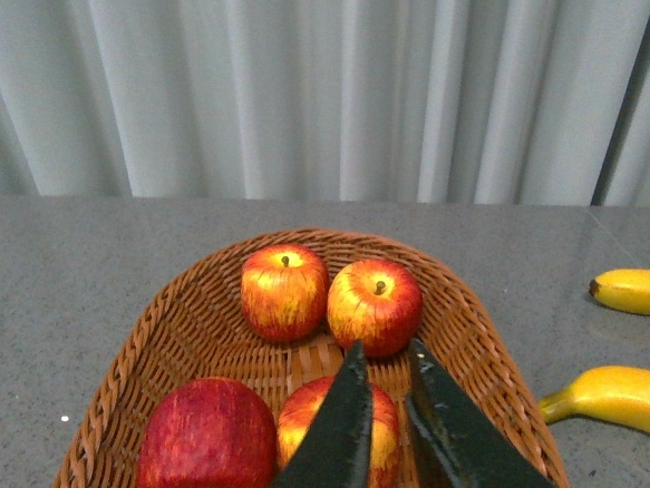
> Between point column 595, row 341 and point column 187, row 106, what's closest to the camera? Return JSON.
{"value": "point column 595, row 341"}
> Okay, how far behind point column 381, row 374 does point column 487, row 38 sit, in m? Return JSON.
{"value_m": 0.209}
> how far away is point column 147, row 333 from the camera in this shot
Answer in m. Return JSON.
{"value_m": 0.296}
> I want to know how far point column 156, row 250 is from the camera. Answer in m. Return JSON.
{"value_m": 0.522}
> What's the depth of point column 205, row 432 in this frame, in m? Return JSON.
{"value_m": 0.211}
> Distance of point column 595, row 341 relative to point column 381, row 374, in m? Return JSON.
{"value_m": 0.199}
